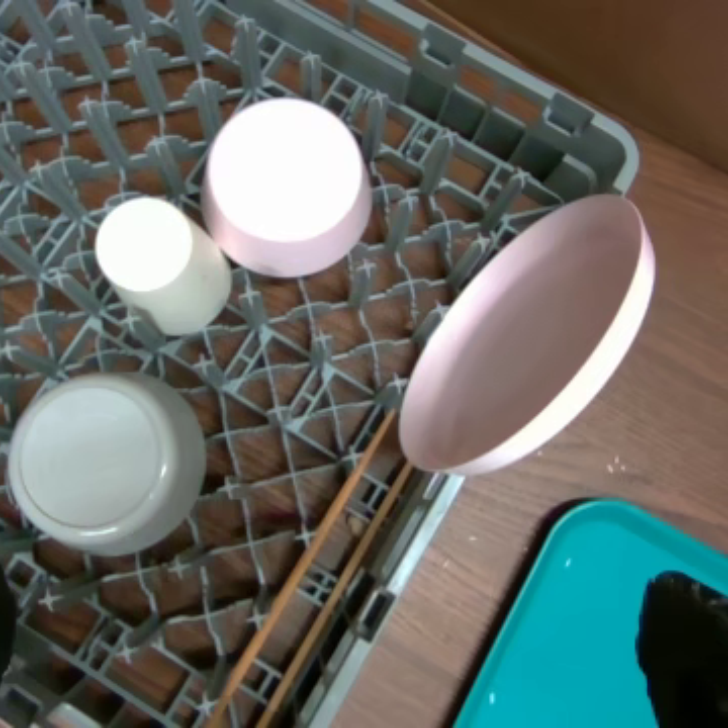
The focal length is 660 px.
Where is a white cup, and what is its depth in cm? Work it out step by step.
Position in the image: (106, 445)
Opposite edges: (9, 465), (205, 465)
Size in the image = 205 - 9 = 196 px
Actual size ≈ 11.2 cm
Depth = focal length * actual size / size in the image = 660 * 11.2 / 196 = 37.7 cm
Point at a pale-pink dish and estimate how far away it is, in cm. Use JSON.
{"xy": [532, 340], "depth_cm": 38.8}
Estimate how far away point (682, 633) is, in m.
0.085
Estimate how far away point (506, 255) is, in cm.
43.4
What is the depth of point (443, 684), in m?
0.451
